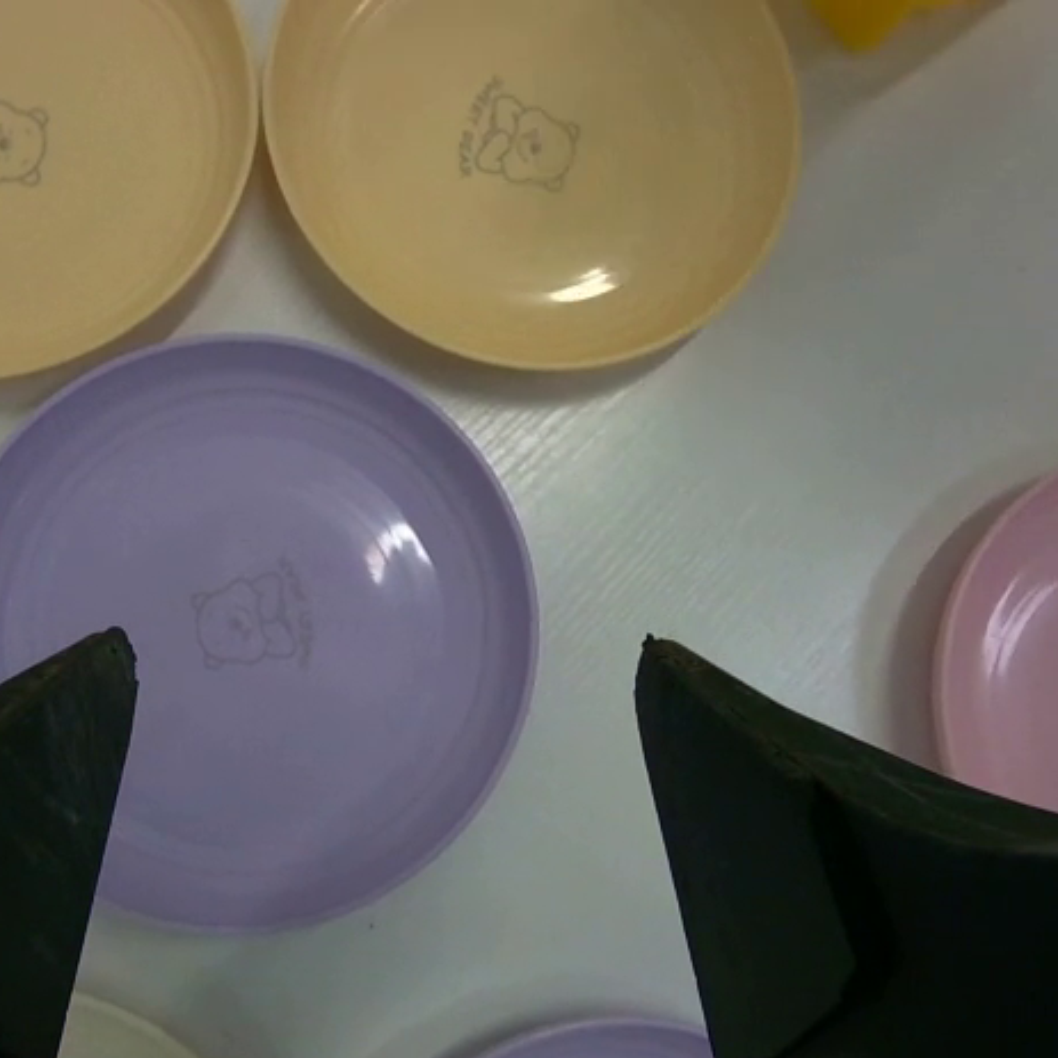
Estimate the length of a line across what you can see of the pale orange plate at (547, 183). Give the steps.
Physical size: about 18.9 cm
Edge pixels: (282, 185), (791, 185)
Size in the image = 791 - 282 = 509 px
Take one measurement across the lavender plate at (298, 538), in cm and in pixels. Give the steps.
Physical size: about 20.0 cm
Edge pixels: (60, 395), (438, 854)
Size in the image = sqrt((438 - 60)^2 + (854 - 395)^2) = 595 px
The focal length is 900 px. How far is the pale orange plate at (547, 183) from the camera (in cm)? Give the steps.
Depth = focal length * physical size / size in the image = 900 * 18.9 / 509 = 33.4 cm
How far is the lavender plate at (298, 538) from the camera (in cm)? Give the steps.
Depth = focal length * physical size / size in the image = 900 * 20.0 / 595 = 30.3 cm
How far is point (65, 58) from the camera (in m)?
0.329
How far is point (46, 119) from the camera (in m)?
0.326
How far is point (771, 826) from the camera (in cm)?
9.3
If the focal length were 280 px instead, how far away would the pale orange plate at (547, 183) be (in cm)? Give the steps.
Depth = focal length * physical size / size in the image = 280 * 18.9 / 509 = 10.4 cm
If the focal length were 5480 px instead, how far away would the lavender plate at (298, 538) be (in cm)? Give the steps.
Depth = focal length * physical size / size in the image = 5480 * 20.0 / 595 = 184.2 cm
